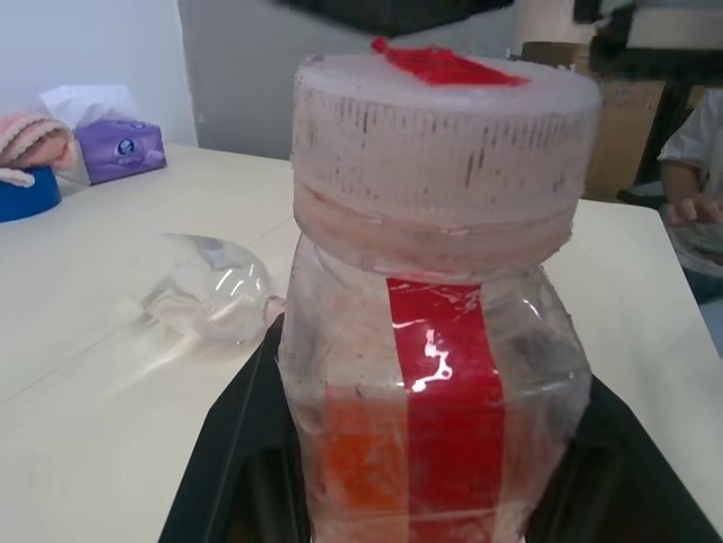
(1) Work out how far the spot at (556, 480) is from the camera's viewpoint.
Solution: 6.3cm
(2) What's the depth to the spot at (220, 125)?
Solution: 83.0cm
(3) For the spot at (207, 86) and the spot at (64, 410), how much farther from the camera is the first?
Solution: 56.0cm
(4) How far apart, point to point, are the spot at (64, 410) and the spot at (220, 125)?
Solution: 68.9cm
